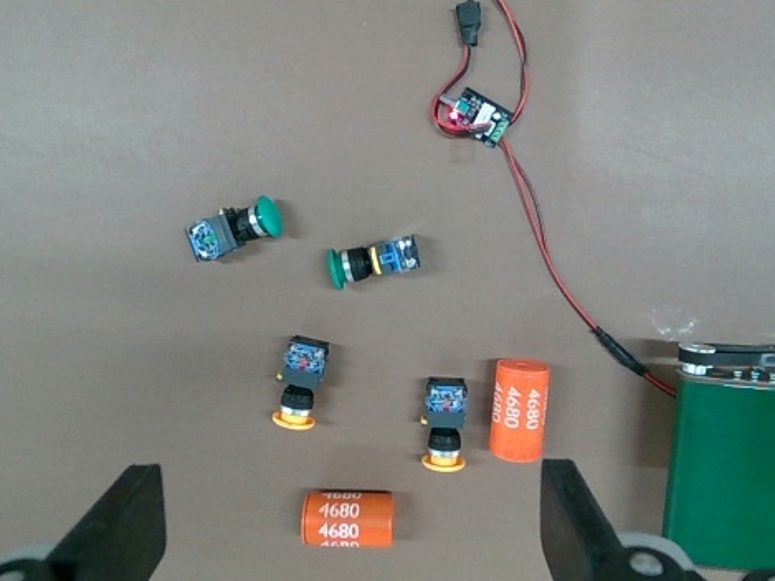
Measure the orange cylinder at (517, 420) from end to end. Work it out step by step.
Actual span ~ 8.7 cm
Edges: (514, 461), (523, 359)
Span in the image = sqrt((523 - 514)**2 + (461 - 359)**2) = 102 px
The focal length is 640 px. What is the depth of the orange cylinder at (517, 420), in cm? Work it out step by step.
Distance from the camera = focal length * actual span / span in the image = 640 * 8.7 / 102 = 54.6 cm
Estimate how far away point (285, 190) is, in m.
0.586
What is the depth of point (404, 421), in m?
0.596
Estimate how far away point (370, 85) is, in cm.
57.4
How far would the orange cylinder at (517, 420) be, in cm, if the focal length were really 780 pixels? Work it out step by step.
Distance from the camera = focal length * actual span / span in the image = 780 * 8.7 / 102 = 66.5 cm
